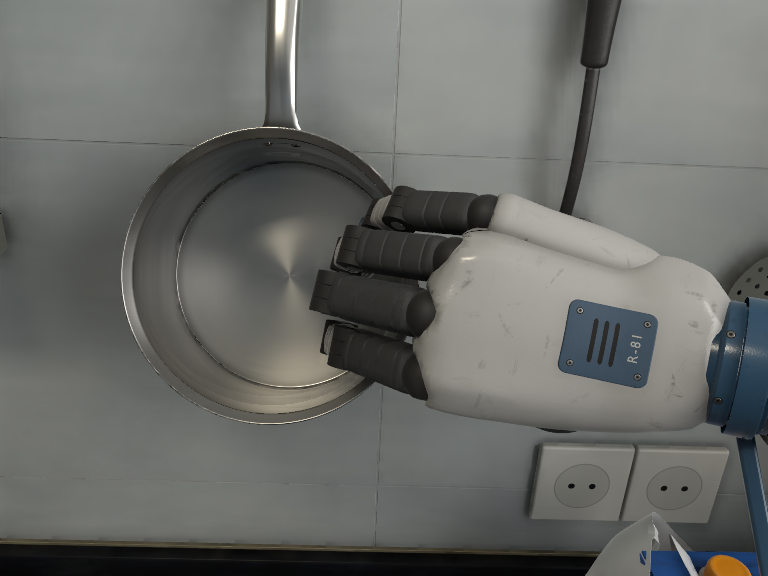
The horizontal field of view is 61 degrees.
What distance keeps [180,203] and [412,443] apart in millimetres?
291

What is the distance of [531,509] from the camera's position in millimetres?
600

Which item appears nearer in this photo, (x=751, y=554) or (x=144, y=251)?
(x=144, y=251)

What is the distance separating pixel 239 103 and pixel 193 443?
300 mm

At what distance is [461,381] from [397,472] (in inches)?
12.63

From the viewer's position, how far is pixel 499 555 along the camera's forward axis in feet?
2.054

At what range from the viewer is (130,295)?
38.9 cm

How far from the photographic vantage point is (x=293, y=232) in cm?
47.3

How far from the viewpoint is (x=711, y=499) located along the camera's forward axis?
1.957ft

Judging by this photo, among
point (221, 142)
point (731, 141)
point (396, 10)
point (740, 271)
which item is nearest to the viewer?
point (221, 142)

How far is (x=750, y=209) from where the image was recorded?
0.495 meters

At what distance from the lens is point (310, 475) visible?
1.937 ft

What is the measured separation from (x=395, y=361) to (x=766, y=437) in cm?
17.7

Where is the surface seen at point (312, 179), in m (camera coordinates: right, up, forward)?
(-0.052, 0.079, 0.473)

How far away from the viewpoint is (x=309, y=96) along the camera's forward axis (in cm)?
45.7

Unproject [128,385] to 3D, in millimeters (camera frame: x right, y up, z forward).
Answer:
(-216, -83, 550)

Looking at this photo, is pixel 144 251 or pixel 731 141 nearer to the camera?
pixel 144 251

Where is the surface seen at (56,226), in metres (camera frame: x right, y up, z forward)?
(-0.249, 0.047, 0.492)

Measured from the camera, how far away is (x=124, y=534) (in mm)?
616

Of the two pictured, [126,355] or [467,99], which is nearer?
[467,99]

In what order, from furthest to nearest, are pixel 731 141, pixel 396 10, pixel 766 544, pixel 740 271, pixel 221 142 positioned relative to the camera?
pixel 740 271 > pixel 731 141 > pixel 396 10 > pixel 221 142 > pixel 766 544

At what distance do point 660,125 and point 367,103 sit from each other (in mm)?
212

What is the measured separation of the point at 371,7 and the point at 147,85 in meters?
0.164
